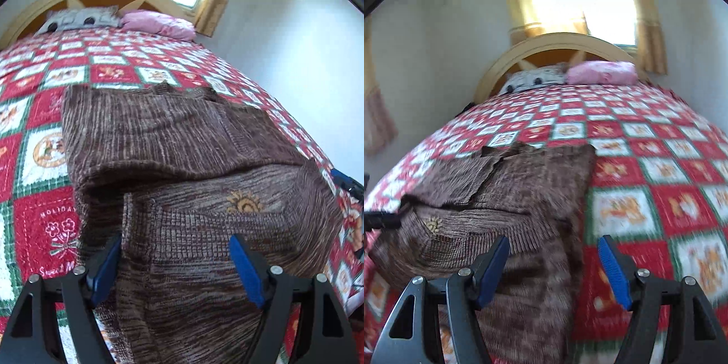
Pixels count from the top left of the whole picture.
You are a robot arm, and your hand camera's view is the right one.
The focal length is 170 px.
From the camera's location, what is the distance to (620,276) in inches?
2.71

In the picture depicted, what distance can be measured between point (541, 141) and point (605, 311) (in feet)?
1.22

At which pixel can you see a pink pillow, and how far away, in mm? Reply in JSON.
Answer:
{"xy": [601, 72], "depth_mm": 1063}

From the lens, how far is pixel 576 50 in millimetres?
1270

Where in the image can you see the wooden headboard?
[551,42]

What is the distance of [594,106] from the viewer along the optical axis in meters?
0.60

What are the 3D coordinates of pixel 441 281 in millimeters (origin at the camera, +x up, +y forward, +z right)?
(-49, 64, -54)

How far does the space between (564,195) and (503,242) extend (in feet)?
0.45

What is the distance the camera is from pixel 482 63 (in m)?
1.52

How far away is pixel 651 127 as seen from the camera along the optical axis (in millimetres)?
400

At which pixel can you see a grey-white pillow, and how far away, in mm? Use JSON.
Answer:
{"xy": [534, 79], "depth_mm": 1294}

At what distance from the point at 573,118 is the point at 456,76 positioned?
200.0cm

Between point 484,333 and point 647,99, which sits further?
point 647,99

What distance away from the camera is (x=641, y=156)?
29.2 centimetres

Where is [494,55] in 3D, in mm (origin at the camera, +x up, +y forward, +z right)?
(1409, 1460, -581)

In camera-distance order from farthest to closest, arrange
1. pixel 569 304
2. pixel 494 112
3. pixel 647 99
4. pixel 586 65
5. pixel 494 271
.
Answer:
pixel 586 65 > pixel 494 112 > pixel 647 99 > pixel 569 304 > pixel 494 271

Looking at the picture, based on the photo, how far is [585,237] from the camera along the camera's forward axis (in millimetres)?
181

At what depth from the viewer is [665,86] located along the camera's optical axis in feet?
4.09

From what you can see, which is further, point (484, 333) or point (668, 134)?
point (668, 134)

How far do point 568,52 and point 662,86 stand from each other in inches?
39.55
